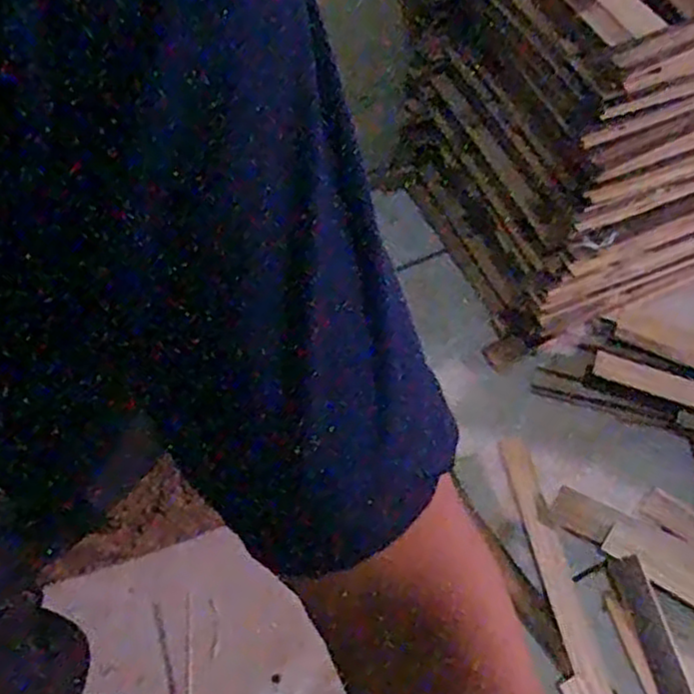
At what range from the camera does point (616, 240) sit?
0.47m

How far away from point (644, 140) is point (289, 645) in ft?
1.27

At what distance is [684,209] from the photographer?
0.48m

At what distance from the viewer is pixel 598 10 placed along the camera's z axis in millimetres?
391

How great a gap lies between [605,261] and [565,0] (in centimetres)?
16.1

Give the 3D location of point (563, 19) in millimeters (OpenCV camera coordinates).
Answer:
(126, -187, 422)

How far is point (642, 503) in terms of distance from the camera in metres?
0.50

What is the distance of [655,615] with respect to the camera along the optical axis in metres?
0.46

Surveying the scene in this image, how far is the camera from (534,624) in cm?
48.5

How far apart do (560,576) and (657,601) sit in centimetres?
6.4

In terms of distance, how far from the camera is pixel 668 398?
20.54 inches

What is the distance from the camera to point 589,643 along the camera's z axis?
18.45 inches

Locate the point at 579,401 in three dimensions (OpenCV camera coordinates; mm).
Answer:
(182, 43, 558)

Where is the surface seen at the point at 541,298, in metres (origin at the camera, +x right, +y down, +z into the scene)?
(0.136, -0.033, 0.503)

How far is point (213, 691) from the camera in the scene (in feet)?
1.59
